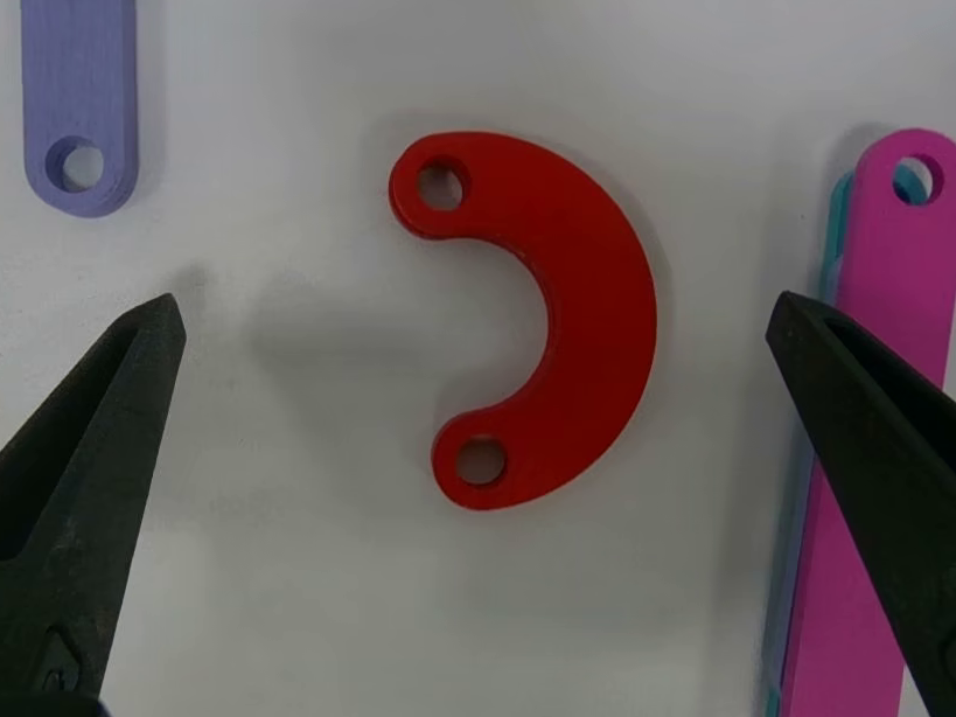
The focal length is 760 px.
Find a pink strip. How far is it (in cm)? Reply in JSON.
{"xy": [849, 605], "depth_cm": 13.2}
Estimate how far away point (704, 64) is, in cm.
14.5
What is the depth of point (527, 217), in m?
0.136
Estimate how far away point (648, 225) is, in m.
0.144
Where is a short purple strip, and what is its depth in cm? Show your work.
Position in the image: (79, 75)
Edge pixels: (21, 77), (137, 74)
Apparent size = √((137 - 21)² + (77 - 74)²) = 116 px
Real size ≈ 2.0 cm
Distance from the camera = focal length × real size / apparent size = 760 × 2.0 / 116 = 13.1 cm
